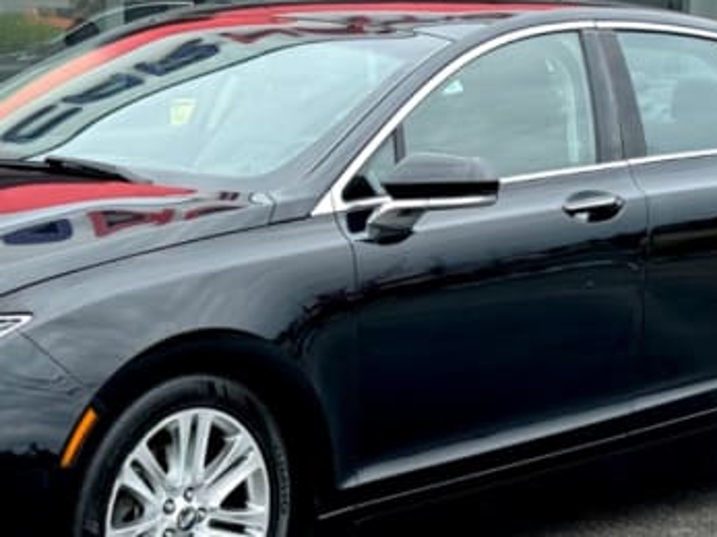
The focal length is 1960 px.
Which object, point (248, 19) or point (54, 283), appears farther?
point (248, 19)

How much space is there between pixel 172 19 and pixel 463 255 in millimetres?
1587

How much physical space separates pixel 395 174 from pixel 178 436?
0.95 meters

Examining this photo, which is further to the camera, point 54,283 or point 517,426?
point 517,426

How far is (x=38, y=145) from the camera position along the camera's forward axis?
5.60 meters

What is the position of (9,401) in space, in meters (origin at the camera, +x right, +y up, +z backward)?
(-0.77, -0.29, -4.25)

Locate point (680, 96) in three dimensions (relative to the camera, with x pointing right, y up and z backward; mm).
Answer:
(994, 533, -6135)

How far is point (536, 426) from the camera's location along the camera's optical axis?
17.9 ft

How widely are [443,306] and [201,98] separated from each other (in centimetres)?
97

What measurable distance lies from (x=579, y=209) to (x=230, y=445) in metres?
1.40

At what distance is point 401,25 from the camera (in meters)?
5.75

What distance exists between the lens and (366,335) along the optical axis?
4.98 metres

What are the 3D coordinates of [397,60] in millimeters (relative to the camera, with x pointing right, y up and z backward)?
(108, 579, -5491)

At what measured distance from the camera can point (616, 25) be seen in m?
6.01

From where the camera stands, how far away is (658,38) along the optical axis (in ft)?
20.1

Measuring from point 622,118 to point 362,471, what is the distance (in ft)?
4.93

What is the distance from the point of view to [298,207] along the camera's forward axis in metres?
4.97

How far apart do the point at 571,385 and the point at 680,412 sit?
50 cm

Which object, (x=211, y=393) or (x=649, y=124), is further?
(x=649, y=124)

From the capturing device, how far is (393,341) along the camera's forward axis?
505 centimetres

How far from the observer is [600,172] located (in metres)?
5.72
